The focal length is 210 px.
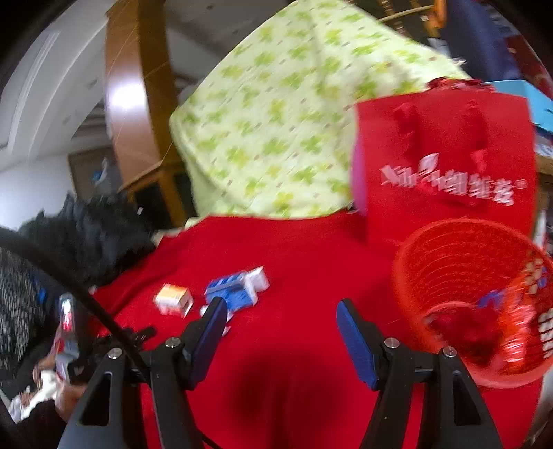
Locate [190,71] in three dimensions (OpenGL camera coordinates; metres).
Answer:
(-1.561, 2.991, -2.533)

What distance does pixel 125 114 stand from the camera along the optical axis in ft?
2.788

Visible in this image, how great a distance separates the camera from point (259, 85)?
0.890 metres

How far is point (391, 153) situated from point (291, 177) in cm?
69.5

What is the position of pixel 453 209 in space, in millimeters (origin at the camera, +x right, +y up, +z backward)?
(287, 57, -262)

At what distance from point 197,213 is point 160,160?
1.320 feet

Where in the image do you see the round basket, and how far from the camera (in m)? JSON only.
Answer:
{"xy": [449, 249], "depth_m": 0.230}

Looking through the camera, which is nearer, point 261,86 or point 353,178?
point 353,178

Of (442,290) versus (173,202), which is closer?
(442,290)

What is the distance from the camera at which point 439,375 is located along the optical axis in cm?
5.3

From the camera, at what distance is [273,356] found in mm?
283

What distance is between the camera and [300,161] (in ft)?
3.219

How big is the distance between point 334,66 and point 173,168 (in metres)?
0.970

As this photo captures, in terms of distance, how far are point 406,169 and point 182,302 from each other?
0.531m

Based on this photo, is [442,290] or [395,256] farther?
[395,256]

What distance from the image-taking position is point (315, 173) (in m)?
0.947

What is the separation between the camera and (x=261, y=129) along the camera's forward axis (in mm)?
977

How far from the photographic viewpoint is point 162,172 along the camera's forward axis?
972 millimetres
